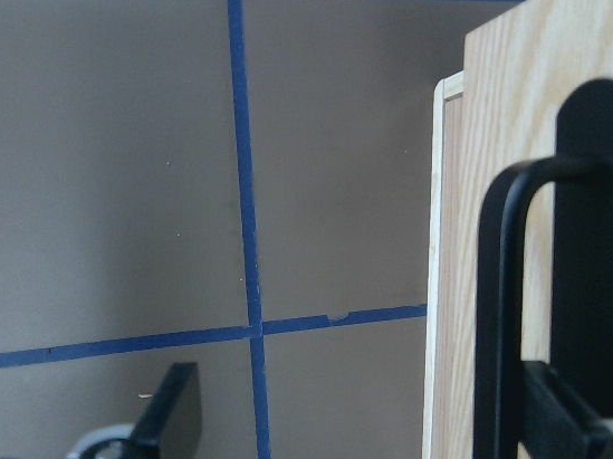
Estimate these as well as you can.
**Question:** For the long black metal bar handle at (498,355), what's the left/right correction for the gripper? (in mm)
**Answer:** Right: 36 millimeters

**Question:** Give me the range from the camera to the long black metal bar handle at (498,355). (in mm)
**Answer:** Approx. 135 millimeters

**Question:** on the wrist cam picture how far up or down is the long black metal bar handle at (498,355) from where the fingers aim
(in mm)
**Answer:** Up: 17 millimeters

